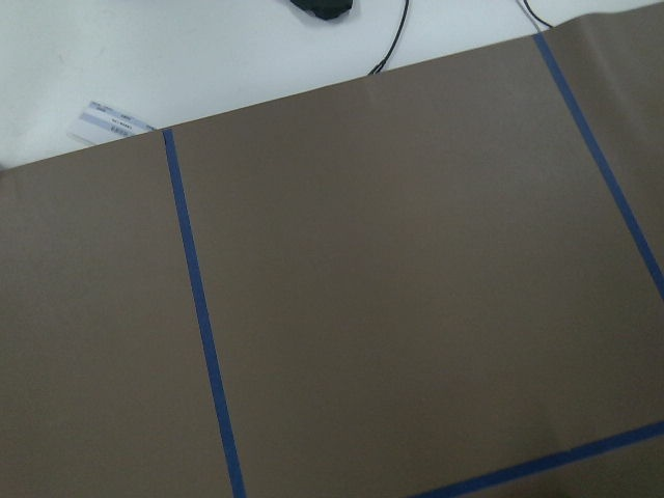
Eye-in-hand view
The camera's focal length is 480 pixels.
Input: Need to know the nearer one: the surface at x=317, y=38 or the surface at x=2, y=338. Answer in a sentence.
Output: The surface at x=2, y=338 sits closer.
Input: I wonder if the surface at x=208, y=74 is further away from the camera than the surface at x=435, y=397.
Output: Yes.
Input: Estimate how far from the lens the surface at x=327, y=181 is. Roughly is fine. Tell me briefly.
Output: Approximately 47 cm.
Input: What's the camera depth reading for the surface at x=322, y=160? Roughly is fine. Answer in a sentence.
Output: The camera is 48 cm from the surface at x=322, y=160.
